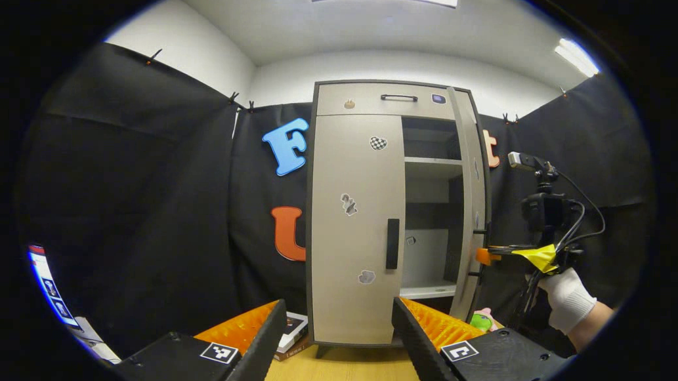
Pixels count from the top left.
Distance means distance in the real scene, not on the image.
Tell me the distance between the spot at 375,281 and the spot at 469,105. Around 67.1 centimetres.
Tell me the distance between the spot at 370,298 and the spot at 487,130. Around 110.0 centimetres.
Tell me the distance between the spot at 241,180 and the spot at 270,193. Around 18.7 centimetres.
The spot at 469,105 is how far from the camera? Around 52.5 centimetres.
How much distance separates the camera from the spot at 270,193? It's 99.1 centimetres away.
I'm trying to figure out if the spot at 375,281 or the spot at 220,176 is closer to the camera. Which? The spot at 375,281, by the look of it.
